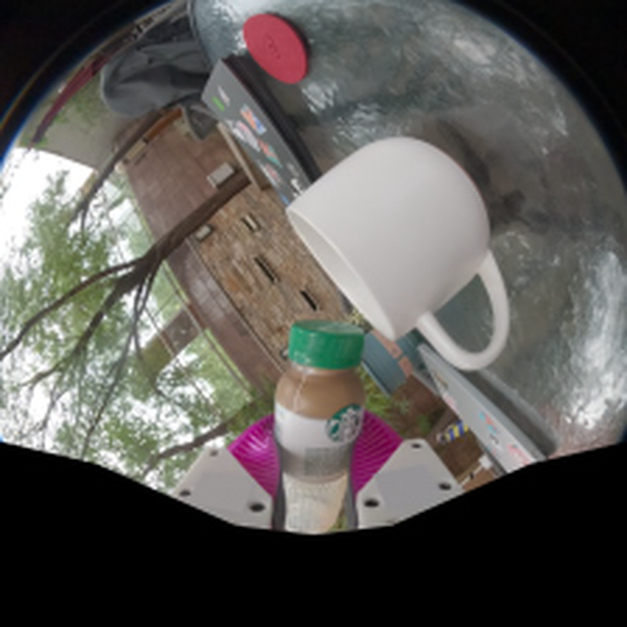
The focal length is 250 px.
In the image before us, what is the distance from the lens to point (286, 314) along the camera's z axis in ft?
11.51

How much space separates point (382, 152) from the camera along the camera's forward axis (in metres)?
0.11

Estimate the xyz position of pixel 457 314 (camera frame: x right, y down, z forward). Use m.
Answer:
(0.185, 0.003, 0.277)

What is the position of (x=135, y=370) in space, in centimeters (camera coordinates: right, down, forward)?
(-311.5, 102.3, 334.6)

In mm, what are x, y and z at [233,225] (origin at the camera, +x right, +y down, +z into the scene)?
(-1263, -1373, 3558)

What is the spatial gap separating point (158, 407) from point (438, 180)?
4545mm

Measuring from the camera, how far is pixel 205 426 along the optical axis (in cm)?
341.1

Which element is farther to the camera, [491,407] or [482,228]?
[491,407]

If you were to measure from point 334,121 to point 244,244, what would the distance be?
3.63 m

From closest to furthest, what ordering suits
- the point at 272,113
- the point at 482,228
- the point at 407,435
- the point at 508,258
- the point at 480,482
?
1. the point at 482,228
2. the point at 508,258
3. the point at 272,113
4. the point at 480,482
5. the point at 407,435

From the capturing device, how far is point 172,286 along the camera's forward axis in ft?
12.12

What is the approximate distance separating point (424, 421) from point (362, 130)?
3.66 meters

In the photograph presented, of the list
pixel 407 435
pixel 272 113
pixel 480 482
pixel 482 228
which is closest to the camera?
pixel 482 228

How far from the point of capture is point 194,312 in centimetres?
367.5

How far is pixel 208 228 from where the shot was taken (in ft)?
11.72

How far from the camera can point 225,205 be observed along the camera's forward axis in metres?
3.56

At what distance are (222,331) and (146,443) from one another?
2.67 m

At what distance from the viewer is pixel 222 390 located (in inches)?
142.04

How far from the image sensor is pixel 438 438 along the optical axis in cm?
238.7

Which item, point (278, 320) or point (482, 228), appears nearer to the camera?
point (482, 228)

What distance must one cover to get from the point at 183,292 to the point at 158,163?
3.07 m

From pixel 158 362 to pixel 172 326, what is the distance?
0.69m

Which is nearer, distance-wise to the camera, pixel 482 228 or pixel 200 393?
pixel 482 228
